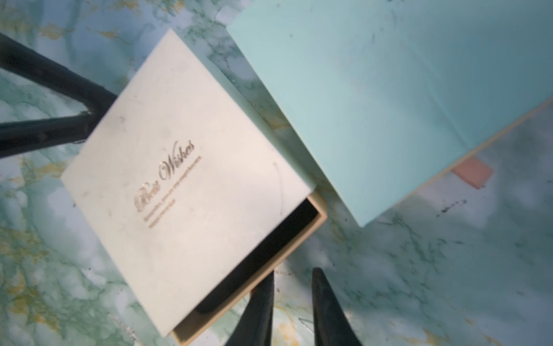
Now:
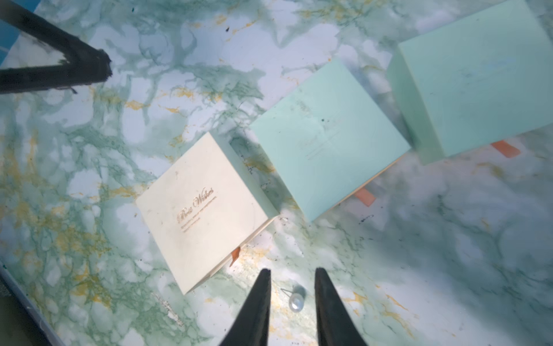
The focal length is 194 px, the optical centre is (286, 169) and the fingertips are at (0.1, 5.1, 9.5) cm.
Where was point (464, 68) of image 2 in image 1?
out of view
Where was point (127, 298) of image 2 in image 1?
[78, 321]
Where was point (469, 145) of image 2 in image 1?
out of view
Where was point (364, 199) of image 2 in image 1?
[466, 174]
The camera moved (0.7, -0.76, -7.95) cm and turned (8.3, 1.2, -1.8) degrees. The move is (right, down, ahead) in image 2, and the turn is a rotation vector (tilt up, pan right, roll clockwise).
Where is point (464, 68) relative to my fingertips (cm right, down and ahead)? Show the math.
Match in image 1: out of view, so can't triangulate
Estimated depth ≈ 14.4 cm
Right of the camera ≈ 13.2 cm
Down from the camera ≈ -7.1 cm
Offset = (right, down, depth) - fingertips = (13.2, -7.1, 14.4) - (0.1, 5.1, 9.5) = (13.1, -12.2, 4.9) cm
Between the fingers? no
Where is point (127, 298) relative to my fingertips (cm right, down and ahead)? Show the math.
Match in image 1: (78, 321)
Lens distortion: small
Corrected for the turn = (78, 321) rotated by (-8.3, -1.2, 1.8) degrees = (33, 369)
Disparity in x = 33 - 127 = -94 px
Pixels from centre = 33 - 286 = -253 px
Depth = (focal length * move right - pixels from centre * move ahead) / disparity = (194 * 0.7 - (-253) * (-7.95)) / (-94) = (135.8 - 2011.35) / (-94) = -1875.55 / (-94) = 20.0 cm
Right of the camera ≈ -16.6 cm
Down from the camera ≈ 12.5 cm
Offset = (right, down, depth) - fingertips = (-16.6, 12.5, 20.0) - (0.1, 5.1, 9.5) = (-16.7, 7.4, 10.5) cm
Between the fingers? no
